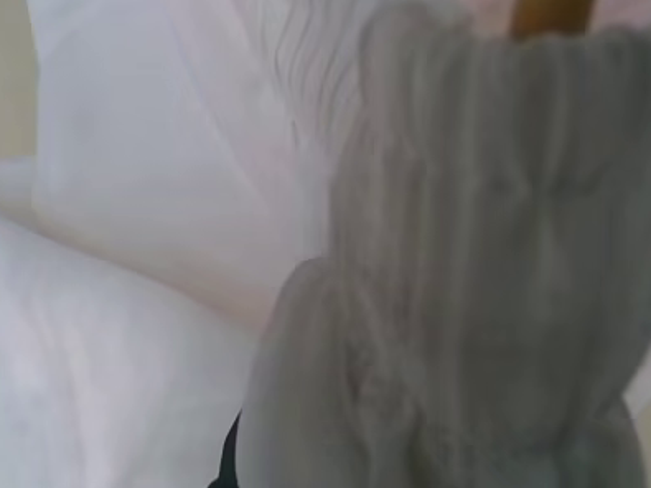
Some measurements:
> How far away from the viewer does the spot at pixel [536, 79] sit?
122 millimetres
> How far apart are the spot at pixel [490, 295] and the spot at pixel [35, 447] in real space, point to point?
151 millimetres
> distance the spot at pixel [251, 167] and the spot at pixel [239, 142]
9 millimetres
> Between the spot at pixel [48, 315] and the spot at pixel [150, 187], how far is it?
48 millimetres
